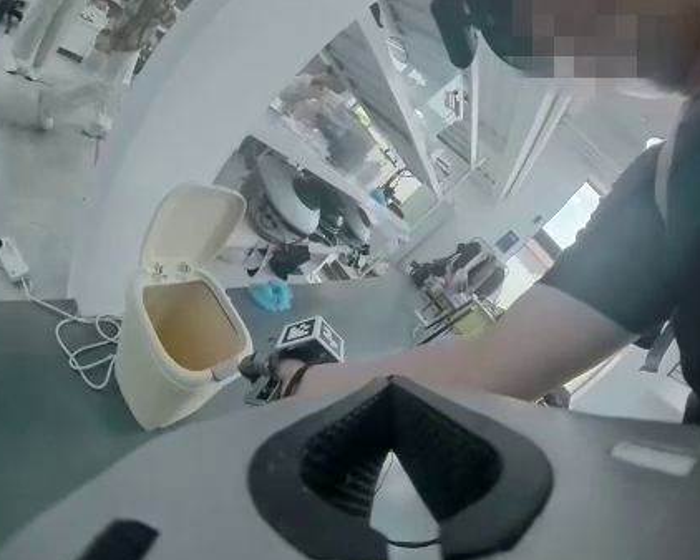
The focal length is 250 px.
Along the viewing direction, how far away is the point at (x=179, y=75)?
31.9 centimeters
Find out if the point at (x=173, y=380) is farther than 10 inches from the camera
yes
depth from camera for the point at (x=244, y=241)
99.2 centimeters
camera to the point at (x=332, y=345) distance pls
38.4 centimeters
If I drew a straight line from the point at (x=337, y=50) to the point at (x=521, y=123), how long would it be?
244.8 centimeters
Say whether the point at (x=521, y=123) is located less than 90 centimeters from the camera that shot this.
no
